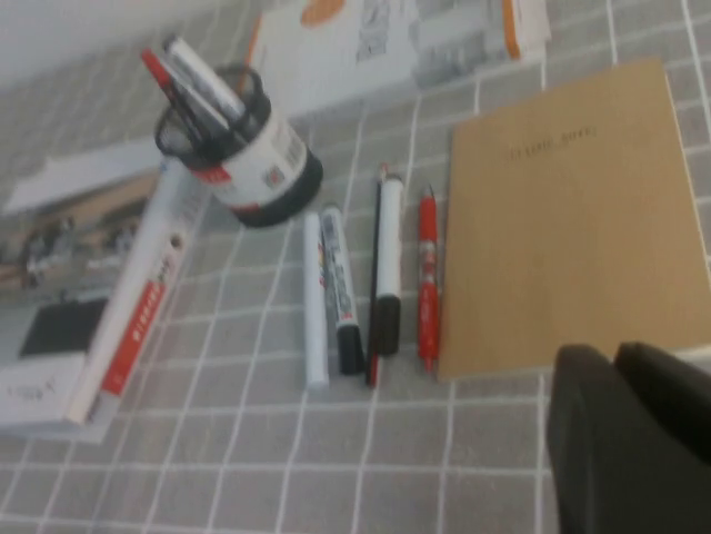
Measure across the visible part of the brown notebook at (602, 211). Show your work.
Real size ≈ 13.9 cm
Edges: (446, 232), (693, 200)
Apparent size = √((693 - 446)² + (232 - 200)²) = 249 px
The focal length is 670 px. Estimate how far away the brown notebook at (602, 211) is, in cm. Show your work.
Depth = focal length × real size / apparent size = 670 × 13.9 / 249 = 37.4 cm
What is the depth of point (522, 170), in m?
0.424
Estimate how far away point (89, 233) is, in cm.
57.9
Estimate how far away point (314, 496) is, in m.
0.375
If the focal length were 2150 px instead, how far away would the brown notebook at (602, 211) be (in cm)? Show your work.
Depth = focal length × real size / apparent size = 2150 × 13.9 / 249 = 120.0 cm
